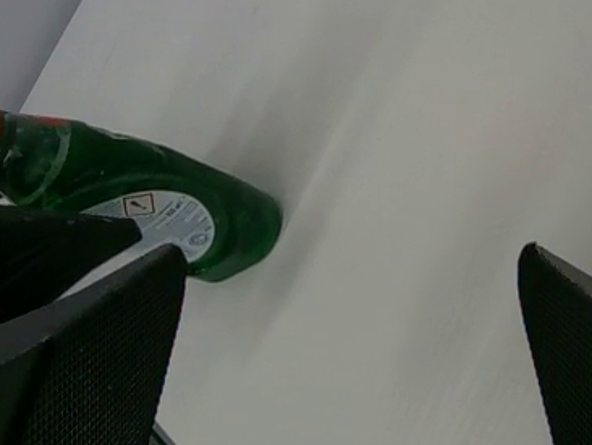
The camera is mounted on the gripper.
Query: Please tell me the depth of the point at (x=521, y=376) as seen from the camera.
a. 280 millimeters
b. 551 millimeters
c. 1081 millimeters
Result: a. 280 millimeters
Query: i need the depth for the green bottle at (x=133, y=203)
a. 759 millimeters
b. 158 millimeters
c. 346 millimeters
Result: c. 346 millimeters
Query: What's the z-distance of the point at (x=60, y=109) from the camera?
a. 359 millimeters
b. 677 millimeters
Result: b. 677 millimeters
